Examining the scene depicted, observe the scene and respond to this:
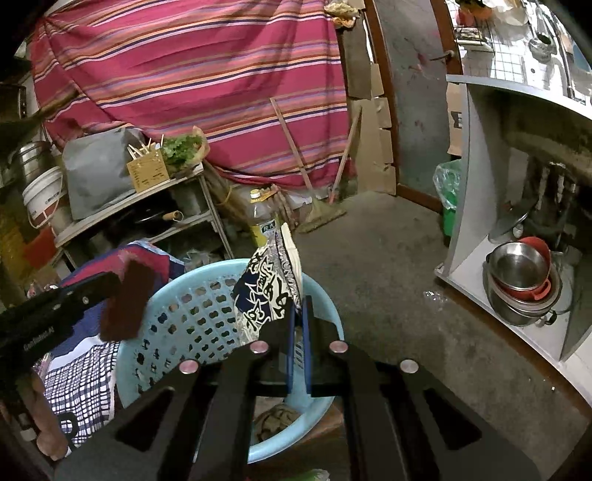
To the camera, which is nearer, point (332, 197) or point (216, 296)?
point (216, 296)

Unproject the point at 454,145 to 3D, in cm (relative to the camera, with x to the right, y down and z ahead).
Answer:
(80.9, -50.1, 88.2)

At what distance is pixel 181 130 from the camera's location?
0.99 metres

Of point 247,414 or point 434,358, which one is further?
point 434,358

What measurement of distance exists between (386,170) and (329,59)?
0.87 m

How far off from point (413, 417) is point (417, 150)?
1.50 m

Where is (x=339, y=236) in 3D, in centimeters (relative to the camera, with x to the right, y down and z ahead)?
(23.6, -3.8, 124.4)

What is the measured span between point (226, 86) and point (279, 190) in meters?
0.69

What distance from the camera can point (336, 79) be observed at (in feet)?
3.90

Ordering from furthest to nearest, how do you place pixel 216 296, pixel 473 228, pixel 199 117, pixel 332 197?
pixel 332 197
pixel 199 117
pixel 473 228
pixel 216 296

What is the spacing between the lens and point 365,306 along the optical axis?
2.687 ft

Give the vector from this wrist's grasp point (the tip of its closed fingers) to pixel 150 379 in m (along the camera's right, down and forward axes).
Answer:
(-0.184, 0.134, 0.073)

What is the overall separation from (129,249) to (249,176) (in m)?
0.94

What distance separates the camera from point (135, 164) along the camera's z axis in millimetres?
687

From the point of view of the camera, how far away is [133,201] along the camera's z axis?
2.242 ft

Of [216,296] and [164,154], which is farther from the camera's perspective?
[164,154]

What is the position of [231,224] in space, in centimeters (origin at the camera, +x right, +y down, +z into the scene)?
(-36.6, -10.6, 124.7)

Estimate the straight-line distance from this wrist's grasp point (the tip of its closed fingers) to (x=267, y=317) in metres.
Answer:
0.03

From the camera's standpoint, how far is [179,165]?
85.7cm

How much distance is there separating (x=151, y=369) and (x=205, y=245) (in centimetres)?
95.8

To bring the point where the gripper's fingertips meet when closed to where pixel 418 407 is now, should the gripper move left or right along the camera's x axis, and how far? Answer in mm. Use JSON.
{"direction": "right", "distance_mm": 33}

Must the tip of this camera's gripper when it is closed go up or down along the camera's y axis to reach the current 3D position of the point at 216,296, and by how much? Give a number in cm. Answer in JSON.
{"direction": "down", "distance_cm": 4.1}

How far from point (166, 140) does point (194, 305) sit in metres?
0.88

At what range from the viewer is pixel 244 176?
4.143ft

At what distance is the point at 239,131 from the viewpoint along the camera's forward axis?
3.792ft

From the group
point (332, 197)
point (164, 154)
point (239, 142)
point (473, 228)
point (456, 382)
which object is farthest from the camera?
point (332, 197)

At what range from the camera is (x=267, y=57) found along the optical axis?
0.98 m
